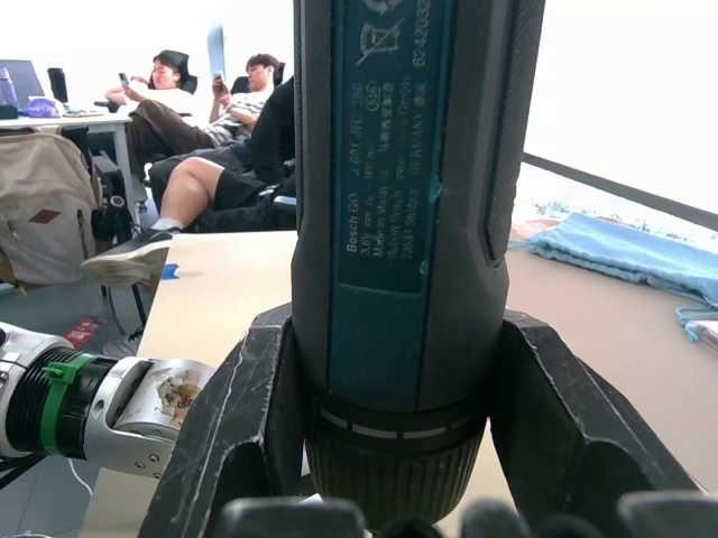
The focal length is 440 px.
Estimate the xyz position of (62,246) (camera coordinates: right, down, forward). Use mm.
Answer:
(-770, -49, 1147)

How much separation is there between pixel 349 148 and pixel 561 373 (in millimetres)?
44

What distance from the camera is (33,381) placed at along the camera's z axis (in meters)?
0.228

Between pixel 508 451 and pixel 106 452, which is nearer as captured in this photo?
pixel 508 451

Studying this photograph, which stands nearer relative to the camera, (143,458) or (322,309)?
(322,309)

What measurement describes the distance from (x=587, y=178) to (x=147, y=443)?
1.027 meters

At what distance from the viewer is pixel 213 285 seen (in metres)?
0.506

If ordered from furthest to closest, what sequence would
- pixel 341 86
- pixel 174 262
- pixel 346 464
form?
pixel 174 262, pixel 346 464, pixel 341 86

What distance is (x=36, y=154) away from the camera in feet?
3.499

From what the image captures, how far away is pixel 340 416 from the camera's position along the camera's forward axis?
76 millimetres

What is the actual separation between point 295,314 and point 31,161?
4.190 ft

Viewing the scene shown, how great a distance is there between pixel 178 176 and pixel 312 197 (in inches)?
56.92

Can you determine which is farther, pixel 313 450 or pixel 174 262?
pixel 174 262

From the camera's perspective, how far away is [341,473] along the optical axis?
0.082 metres

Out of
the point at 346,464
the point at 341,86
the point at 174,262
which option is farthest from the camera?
the point at 174,262

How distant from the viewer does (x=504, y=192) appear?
63mm

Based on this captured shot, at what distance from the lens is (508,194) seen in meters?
0.063

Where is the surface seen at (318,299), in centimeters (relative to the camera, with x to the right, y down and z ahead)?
(-0.6, 0.5, 6.9)

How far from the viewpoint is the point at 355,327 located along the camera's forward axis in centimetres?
6.8

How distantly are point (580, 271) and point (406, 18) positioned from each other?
63.4cm

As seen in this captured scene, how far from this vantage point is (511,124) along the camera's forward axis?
0.198 ft

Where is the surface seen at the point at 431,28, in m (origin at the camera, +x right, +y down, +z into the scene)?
(0.009, -0.029, 0.054)

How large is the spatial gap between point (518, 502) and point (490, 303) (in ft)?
0.112
